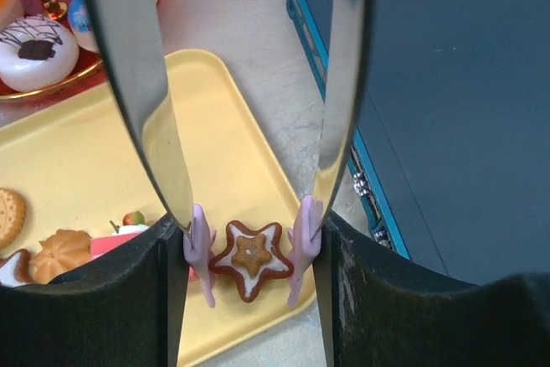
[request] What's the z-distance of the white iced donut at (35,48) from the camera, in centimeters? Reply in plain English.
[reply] The z-distance from the camera to the white iced donut at (35,48) is 28.5 centimeters.
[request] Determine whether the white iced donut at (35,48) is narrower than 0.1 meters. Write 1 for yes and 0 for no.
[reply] 1
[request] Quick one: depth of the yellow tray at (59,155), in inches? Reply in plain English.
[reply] The yellow tray at (59,155) lies at roughly 11.2 inches from the camera.
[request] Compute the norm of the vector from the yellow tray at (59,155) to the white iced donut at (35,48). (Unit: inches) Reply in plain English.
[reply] As the crow flies, the yellow tray at (59,155) to the white iced donut at (35,48) is 3.4 inches.
